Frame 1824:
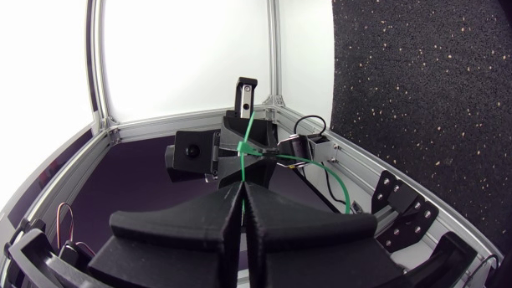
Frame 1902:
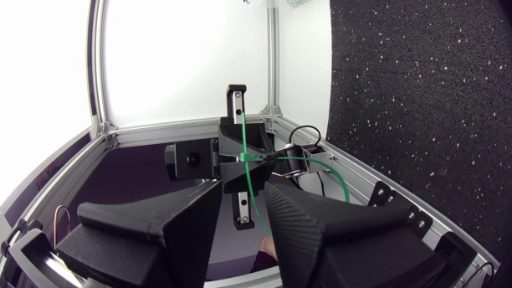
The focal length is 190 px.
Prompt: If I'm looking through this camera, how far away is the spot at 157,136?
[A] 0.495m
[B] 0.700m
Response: B

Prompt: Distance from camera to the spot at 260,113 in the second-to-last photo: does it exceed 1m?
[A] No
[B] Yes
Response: A

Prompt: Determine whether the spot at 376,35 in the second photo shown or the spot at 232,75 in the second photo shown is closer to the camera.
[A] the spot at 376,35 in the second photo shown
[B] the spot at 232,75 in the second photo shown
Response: A

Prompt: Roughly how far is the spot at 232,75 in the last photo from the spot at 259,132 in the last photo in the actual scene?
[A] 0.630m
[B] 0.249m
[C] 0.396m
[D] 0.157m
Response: A

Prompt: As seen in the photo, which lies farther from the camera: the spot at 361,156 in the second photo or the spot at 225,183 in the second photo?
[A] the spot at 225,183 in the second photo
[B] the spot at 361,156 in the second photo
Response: B

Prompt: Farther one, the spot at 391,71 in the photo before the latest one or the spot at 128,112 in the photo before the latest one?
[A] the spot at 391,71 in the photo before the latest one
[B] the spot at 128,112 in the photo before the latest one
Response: B

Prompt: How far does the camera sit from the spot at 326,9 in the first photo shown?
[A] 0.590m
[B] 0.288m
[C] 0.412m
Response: C

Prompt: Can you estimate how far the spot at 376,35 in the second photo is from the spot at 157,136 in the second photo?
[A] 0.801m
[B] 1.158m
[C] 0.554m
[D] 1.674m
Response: A

